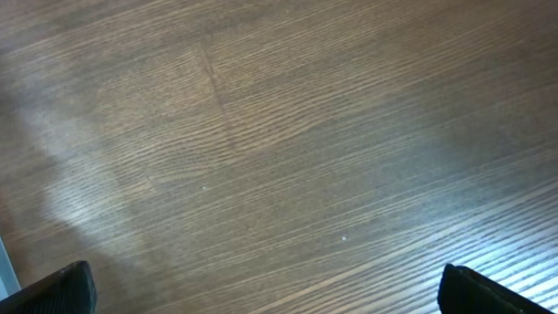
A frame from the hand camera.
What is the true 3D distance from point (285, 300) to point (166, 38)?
Approximately 23.6 centimetres
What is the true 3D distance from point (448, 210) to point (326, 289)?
Approximately 12.1 centimetres
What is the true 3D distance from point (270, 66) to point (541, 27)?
Approximately 23.7 centimetres
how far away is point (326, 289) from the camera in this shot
Approximately 29.6 centimetres
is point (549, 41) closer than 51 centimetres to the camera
Yes
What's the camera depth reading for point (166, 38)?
Approximately 29.3 centimetres
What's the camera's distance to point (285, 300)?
Approximately 29.4 centimetres
